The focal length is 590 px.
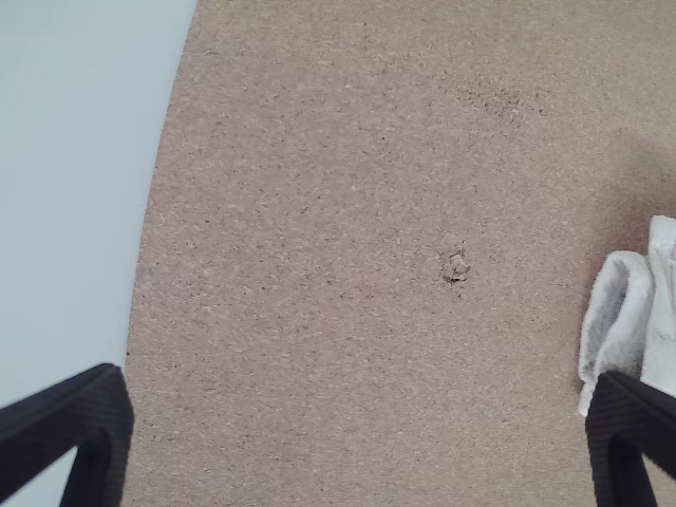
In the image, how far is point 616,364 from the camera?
0.776 ft

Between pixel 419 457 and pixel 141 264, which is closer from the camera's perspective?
pixel 141 264

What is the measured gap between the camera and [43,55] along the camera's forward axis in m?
0.186

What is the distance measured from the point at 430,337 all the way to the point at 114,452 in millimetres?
157

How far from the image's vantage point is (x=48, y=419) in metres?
0.066

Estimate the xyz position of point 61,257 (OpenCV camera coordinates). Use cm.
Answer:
(-11.6, -0.3, 19.5)

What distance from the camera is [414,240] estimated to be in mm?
222

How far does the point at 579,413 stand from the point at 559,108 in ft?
0.454

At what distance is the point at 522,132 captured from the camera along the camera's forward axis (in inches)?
9.02

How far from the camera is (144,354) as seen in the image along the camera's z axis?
0.205 m

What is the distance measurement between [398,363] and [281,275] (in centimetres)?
5.7

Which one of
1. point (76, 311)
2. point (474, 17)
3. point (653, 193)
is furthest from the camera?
point (653, 193)

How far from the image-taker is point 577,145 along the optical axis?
0.235 metres

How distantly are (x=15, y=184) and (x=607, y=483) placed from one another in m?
0.218

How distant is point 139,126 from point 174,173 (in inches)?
0.93

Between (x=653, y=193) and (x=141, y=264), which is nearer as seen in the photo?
(x=141, y=264)

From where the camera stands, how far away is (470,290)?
0.753ft

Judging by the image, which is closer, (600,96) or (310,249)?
(310,249)

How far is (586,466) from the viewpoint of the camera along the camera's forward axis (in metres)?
0.251

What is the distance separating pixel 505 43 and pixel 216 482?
21.7 cm

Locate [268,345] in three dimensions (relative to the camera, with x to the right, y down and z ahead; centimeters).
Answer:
(-3.6, 3.1, 21.4)

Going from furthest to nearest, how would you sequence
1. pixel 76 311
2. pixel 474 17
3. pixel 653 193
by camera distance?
pixel 653 193 → pixel 474 17 → pixel 76 311

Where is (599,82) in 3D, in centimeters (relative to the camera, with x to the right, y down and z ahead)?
(10.8, -8.3, 23.6)
